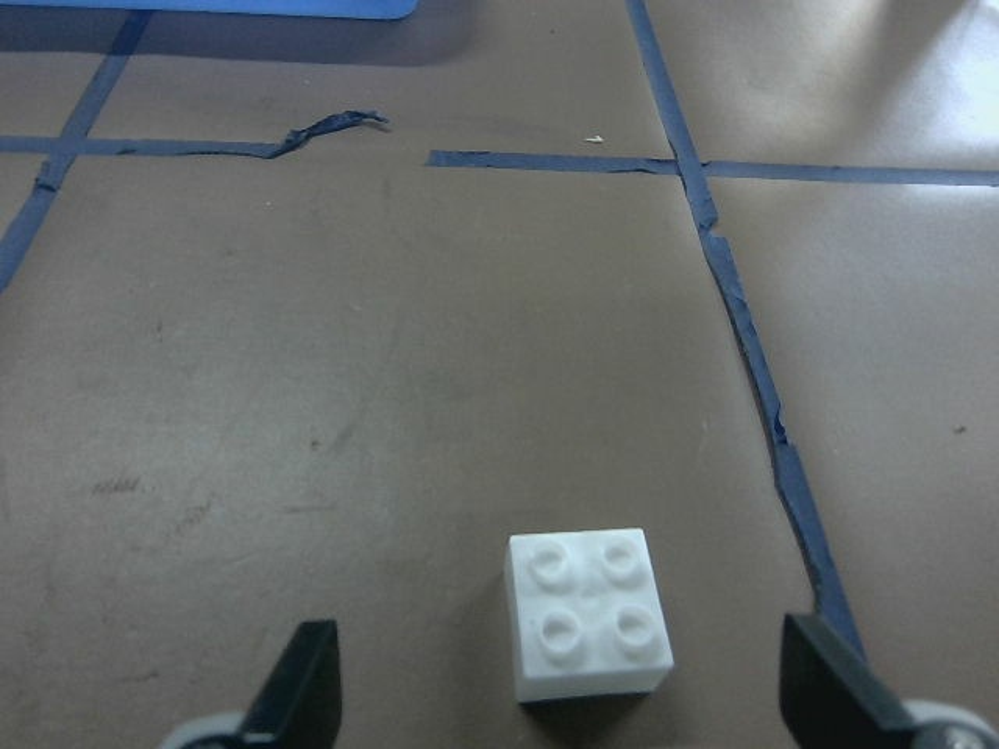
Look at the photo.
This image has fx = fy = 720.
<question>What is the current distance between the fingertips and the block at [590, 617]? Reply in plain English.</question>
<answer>Straight-line range from the fingertips to the block at [590, 617]: 1.2 centimeters.</answer>
